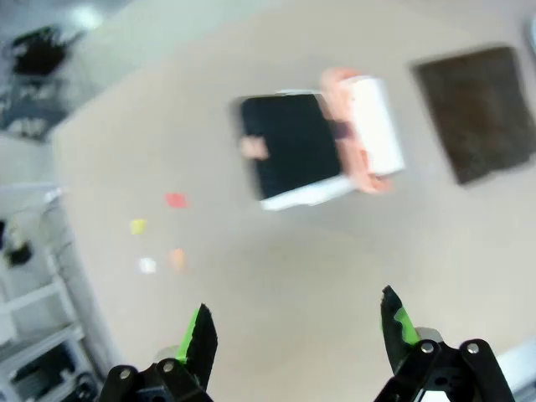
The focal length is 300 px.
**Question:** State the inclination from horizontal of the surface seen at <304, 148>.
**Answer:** approx. 45 deg

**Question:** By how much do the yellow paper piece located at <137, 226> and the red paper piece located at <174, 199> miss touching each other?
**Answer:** approx. 4.7 cm

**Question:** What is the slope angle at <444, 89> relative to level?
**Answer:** approx. 3 deg

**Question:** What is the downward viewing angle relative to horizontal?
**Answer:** approx. 78 deg

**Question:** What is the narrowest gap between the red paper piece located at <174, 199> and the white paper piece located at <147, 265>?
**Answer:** approx. 8.6 cm

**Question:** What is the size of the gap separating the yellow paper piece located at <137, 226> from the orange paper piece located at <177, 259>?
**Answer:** approx. 5.3 cm

